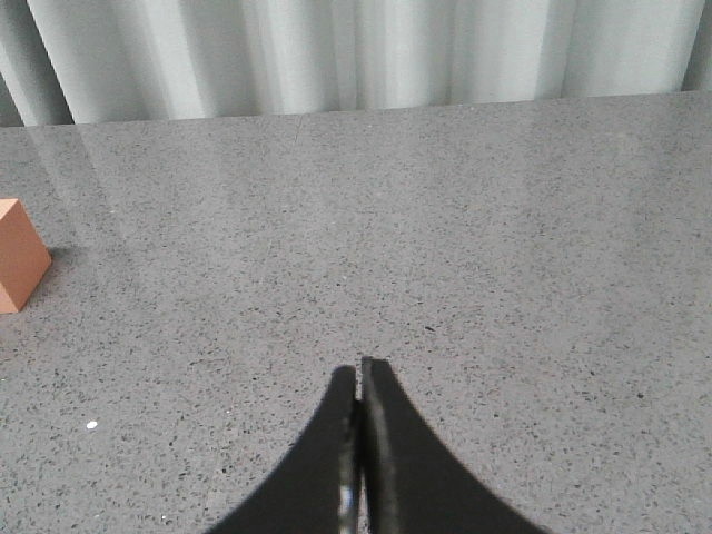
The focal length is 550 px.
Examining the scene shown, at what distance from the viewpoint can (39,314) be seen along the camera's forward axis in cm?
39.9

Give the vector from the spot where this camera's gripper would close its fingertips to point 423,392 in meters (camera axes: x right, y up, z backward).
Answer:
(0.039, -0.050, -0.208)

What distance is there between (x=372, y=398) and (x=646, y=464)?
25.1 centimetres

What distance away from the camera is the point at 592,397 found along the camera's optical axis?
315 mm

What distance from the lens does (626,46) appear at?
2.022 feet

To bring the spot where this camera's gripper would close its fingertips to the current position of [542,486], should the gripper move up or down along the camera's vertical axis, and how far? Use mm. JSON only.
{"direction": "down", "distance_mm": 84}

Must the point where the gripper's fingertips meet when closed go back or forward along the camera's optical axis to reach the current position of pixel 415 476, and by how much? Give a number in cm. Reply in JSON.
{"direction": "back", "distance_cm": 4.4}

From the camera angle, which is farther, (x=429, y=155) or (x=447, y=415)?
(x=429, y=155)

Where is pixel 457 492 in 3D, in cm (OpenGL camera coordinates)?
(1.3, -3.0, -6.9)

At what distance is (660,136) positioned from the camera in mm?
553

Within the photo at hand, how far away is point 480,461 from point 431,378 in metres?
0.06

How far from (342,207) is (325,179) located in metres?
0.05

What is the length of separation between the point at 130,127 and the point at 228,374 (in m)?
0.41

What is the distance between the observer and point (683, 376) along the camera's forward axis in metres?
0.32

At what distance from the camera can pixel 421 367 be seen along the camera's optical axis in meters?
0.34

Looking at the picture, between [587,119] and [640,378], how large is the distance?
1.165ft

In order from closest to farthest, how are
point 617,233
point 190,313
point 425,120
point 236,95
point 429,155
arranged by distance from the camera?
point 190,313 < point 617,233 < point 429,155 < point 425,120 < point 236,95

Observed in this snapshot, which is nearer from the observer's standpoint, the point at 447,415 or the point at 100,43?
the point at 447,415

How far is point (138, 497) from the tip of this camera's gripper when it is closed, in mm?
222

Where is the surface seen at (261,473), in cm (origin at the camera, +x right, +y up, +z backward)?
(-4.8, -11.5, -29.0)

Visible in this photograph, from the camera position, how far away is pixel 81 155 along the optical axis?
59.5 cm

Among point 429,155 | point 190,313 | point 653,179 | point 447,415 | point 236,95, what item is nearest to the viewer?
point 447,415

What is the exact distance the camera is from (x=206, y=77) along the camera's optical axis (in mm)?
631

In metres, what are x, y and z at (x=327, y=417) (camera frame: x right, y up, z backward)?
(-0.004, -0.027, -0.090)

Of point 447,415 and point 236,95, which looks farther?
point 236,95

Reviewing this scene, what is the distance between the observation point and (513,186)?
0.50 m

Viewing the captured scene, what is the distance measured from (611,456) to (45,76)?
69.9 cm
